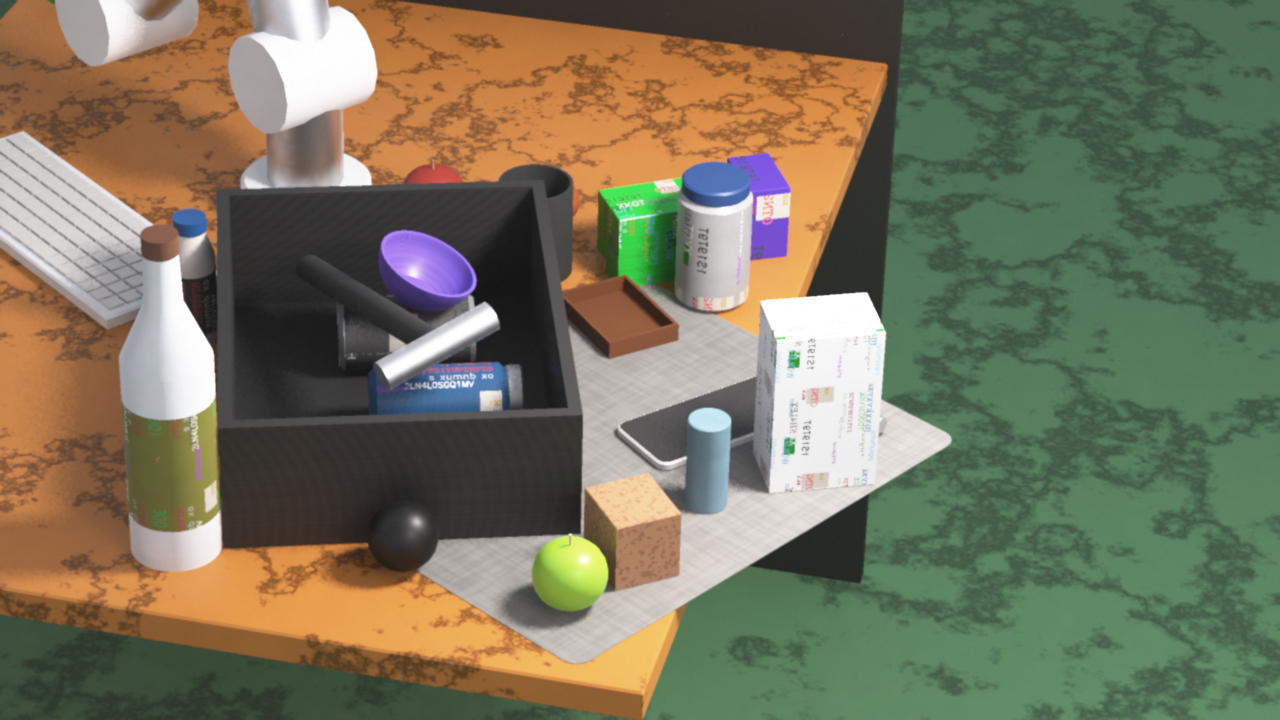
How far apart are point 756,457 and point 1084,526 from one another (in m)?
1.204

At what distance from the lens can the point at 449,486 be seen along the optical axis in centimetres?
291.4

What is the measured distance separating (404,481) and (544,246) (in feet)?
1.038

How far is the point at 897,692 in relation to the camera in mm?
3888

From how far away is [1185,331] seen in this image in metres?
4.559

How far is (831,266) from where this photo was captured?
3.851 metres

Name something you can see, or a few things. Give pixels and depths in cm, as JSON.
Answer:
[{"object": "bottle", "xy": [197, 270], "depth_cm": 314.3}]

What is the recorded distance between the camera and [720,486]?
297.2cm

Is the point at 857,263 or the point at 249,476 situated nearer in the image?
the point at 249,476

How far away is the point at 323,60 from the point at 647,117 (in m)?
0.428

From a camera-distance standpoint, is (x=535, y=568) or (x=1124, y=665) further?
(x=1124, y=665)

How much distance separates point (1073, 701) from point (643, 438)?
996mm

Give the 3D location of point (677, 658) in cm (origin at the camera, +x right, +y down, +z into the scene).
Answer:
(4.2, 33.6, 393.2)

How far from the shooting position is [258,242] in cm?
321.7

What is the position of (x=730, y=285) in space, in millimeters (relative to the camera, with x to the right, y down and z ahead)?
(84, -69, 3247)

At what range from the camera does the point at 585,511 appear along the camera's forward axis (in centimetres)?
291.1

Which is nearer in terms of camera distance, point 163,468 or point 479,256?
point 163,468

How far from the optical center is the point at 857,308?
2.978m
